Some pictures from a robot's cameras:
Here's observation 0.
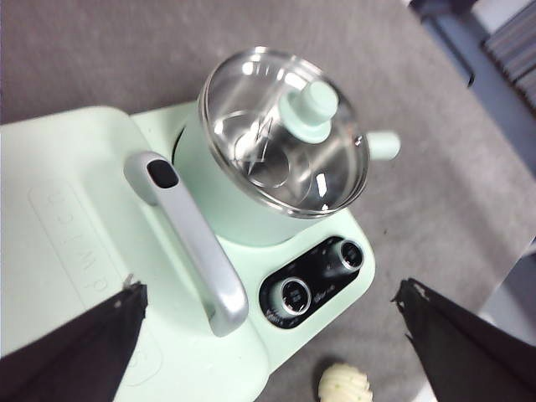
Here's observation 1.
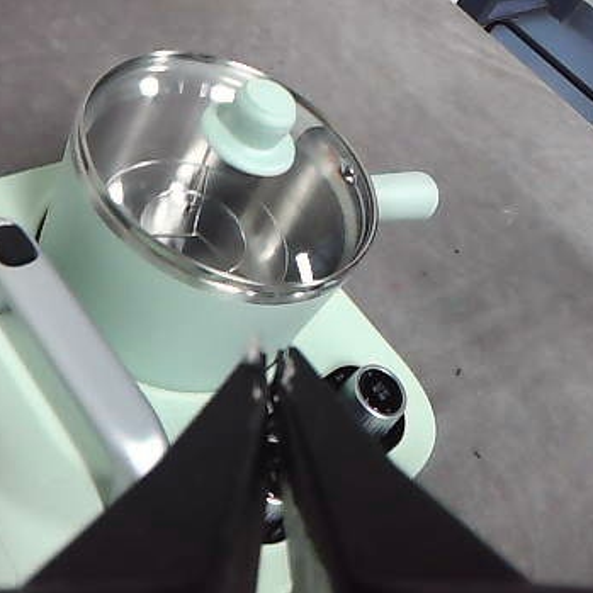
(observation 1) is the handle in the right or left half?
right
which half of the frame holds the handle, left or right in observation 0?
left
